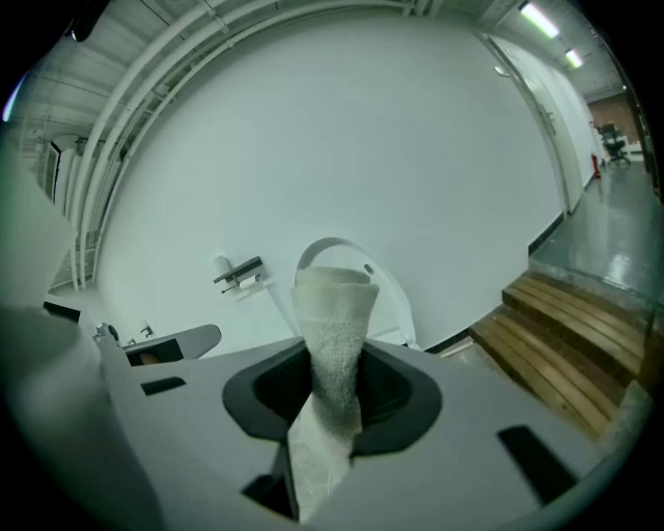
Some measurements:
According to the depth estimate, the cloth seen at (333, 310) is 87 mm from the camera.
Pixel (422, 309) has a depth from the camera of 802 mm.
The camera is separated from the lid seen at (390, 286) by 602 mm.
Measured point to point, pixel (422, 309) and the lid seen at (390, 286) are 382 mm apart.
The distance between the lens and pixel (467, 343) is 787 mm.
